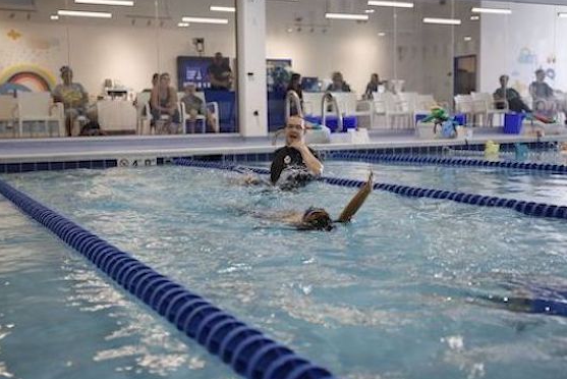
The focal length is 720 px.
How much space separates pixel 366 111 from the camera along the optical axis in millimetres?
14624

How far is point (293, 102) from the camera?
12827mm

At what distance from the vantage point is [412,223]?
4.82m

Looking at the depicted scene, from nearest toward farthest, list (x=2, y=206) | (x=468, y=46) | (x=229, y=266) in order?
(x=229, y=266), (x=2, y=206), (x=468, y=46)

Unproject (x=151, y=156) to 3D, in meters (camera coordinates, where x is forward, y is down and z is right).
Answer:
(9.60, -0.44, -1.77)

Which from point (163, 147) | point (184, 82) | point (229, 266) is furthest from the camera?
point (184, 82)

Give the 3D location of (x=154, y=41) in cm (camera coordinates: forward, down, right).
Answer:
(1313, -271, -236)

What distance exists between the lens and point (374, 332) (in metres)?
2.57

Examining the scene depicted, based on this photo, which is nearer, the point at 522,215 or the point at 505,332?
the point at 505,332

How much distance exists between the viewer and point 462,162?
8840 mm

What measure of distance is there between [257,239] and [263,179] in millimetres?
2623

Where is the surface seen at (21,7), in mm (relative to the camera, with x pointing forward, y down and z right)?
(12225, -3101, -4465)

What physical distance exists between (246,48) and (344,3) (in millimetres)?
3154

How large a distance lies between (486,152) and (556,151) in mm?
1672

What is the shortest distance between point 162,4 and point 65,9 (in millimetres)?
1657

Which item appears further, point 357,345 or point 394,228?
point 394,228

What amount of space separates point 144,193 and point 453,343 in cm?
472

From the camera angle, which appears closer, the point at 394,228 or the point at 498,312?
the point at 498,312

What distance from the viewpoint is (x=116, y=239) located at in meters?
4.44

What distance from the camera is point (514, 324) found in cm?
263

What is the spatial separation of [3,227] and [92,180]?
3001 mm

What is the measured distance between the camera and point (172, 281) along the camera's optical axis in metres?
2.88

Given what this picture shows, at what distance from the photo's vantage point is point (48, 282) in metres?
3.37
